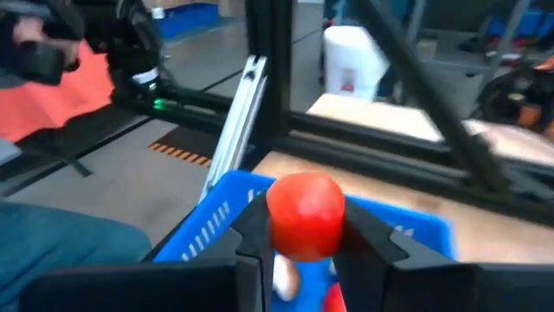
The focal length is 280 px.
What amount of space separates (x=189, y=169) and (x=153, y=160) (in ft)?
0.891

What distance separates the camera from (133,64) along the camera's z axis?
0.397 m

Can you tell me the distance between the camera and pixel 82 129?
1840 mm

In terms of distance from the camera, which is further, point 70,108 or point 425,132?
point 70,108

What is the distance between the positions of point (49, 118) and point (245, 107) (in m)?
1.855

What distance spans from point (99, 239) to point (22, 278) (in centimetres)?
12.8

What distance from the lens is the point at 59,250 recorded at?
495 mm

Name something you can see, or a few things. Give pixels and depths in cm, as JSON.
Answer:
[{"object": "blue basket", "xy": [208, 223], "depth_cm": 18.9}]

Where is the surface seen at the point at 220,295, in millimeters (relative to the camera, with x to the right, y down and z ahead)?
(-7, 18, 36)

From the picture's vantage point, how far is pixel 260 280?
0.206 ft

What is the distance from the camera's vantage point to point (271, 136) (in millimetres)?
327

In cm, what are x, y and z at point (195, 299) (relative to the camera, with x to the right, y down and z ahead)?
(-1.1, 1.8, 3.6)

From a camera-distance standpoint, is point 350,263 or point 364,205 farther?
point 364,205

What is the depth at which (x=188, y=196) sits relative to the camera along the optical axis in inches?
59.76

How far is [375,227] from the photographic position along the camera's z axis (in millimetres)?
77

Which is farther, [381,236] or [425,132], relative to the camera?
[425,132]

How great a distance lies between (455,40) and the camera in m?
2.504

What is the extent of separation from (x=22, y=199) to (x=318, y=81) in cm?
223.1
